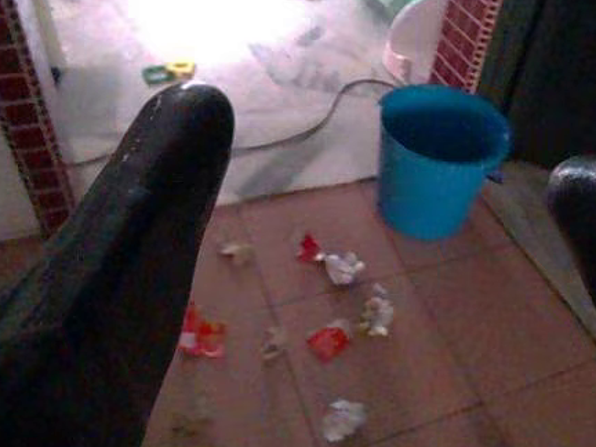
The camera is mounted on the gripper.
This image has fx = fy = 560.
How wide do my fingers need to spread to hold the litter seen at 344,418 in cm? 6.6 cm
